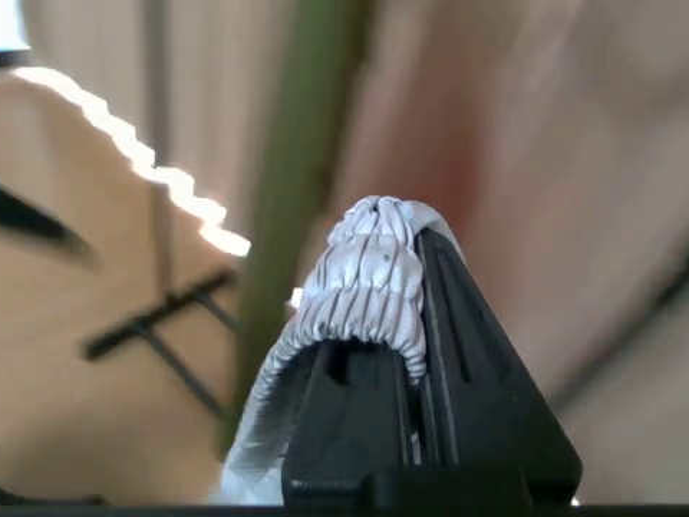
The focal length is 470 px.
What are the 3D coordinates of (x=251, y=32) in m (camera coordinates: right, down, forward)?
(-0.154, -0.379, 0.784)

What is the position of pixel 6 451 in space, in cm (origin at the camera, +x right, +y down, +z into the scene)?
(-57.5, 32.9, 81.0)

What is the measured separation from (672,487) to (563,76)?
2.231 feet

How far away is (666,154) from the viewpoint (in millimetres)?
518

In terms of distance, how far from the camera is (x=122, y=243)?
1.162m

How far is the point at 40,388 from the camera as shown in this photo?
890mm

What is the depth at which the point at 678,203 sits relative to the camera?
1.745ft

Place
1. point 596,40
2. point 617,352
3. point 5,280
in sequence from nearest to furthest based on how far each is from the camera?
point 596,40
point 617,352
point 5,280

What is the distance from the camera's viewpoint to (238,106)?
0.896m

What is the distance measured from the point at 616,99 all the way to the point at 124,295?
100.5cm

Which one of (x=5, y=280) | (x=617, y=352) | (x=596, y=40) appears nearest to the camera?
(x=596, y=40)

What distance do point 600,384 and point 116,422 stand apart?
0.849 m

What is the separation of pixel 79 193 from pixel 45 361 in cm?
51.3

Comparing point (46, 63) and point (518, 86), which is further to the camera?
point (46, 63)

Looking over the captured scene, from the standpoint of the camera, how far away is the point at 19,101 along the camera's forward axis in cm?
146.9

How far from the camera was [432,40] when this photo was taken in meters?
0.623

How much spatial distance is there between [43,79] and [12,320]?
0.728m

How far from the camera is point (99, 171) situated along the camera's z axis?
1.325 meters

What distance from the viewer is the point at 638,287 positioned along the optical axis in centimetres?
60.7

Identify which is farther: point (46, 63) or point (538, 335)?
point (46, 63)

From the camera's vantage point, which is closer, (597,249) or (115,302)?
(597,249)

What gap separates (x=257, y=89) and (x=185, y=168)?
36.7 centimetres

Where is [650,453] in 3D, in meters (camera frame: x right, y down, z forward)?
(0.496, 0.315, 0.721)
